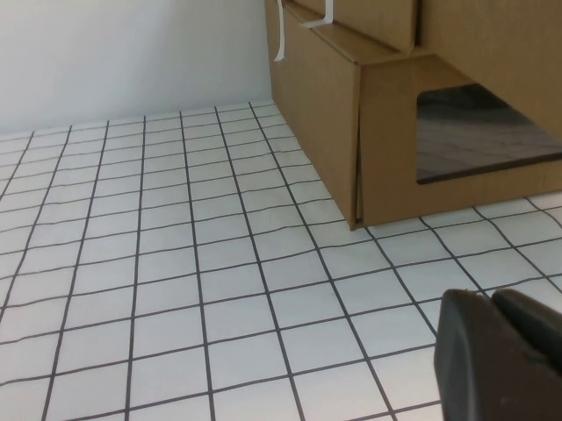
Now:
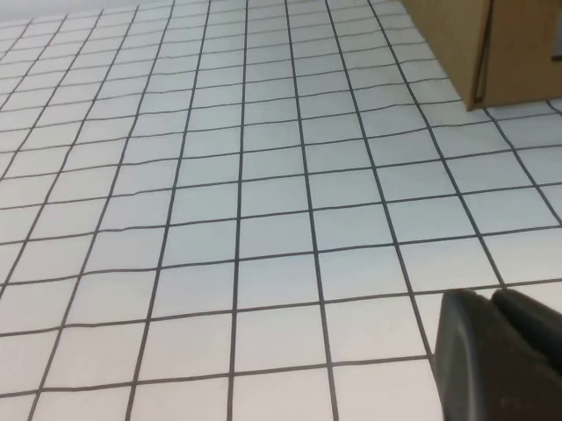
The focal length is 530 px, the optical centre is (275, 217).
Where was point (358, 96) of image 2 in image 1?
[252, 219]
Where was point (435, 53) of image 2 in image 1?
[320, 175]
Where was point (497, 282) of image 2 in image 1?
[386, 409]
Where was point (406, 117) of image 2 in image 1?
[296, 238]
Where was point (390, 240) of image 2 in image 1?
[284, 372]
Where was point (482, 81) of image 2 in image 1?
[360, 204]
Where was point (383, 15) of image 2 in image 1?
[272, 138]
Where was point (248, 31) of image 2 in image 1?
[145, 155]
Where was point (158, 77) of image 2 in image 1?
[50, 207]
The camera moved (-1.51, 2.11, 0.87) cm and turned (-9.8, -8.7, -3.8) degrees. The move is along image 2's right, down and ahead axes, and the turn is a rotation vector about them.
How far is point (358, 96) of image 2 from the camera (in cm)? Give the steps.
Match in image 1: (252, 219)
Lens distortion: small
Without the rotation = (252, 219) rotated by (9.8, 8.7, 3.8) degrees = (336, 128)
Shift in y = 128 − 96 = 32 px
Pixels from centre = 128 − 217 = -89 px
Depth = (focal length × move down − pixels from centre × move ahead) / shift = (530 × 2.11 − (-89) × 0.87) / 32 = (1118.3 − (-77.43)) / 32 = 1195.73 / 32 = 37.4 cm
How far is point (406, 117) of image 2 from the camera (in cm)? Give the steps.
Match in image 1: (296, 238)
Lens distortion: small
Without the rotation = (296, 238) rotated by (9.8, 8.7, 3.8) degrees = (380, 151)
Shift in y = 151 − 117 = 34 px
Pixels from centre = 151 − 217 = -66 px
Depth = (focal length × move down − pixels from centre × move ahead) / shift = (530 × 2.11 − (-66) × 0.87) / 34 = (1118.3 − (-57.42)) / 34 = 1175.72 / 34 = 34.6 cm
